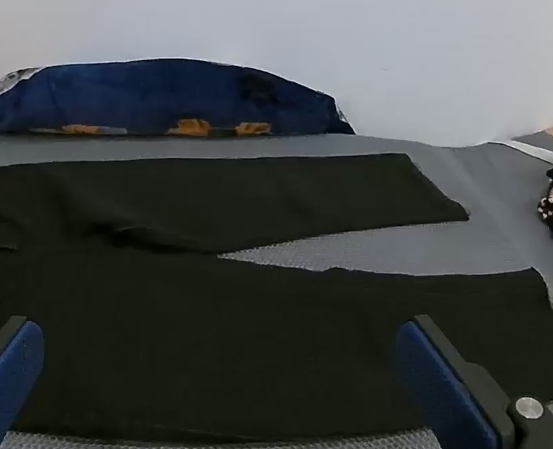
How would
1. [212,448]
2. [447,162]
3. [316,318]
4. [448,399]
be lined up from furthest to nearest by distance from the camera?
[447,162] → [316,318] → [212,448] → [448,399]

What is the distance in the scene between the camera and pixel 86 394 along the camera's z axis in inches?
10.98

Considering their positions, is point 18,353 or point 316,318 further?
point 316,318

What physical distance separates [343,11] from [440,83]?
0.261m

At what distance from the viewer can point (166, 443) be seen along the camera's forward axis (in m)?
0.264

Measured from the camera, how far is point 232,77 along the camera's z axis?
665 mm

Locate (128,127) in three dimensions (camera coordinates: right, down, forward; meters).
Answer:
(-0.238, -0.156, 0.636)

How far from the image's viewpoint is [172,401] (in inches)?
11.45

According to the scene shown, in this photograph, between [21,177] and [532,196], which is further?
[532,196]

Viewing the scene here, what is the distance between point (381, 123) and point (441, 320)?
518 mm

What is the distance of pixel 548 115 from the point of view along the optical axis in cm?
87.6

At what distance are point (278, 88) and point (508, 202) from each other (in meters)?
0.490

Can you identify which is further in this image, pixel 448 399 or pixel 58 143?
pixel 58 143

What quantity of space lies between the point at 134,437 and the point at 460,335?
0.316 m

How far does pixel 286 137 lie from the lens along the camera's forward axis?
714mm

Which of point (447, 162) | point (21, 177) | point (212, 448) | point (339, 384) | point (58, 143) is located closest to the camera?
point (212, 448)

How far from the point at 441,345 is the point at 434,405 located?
15 millimetres

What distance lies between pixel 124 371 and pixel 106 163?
1.179ft

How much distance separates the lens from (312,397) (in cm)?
31.3

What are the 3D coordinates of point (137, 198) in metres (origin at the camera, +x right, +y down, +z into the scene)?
(-0.174, -0.032, 0.508)

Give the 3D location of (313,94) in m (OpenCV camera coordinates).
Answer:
(0.070, -0.228, 0.716)

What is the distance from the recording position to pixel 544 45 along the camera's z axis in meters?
0.771

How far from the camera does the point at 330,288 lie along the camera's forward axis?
42.5 cm
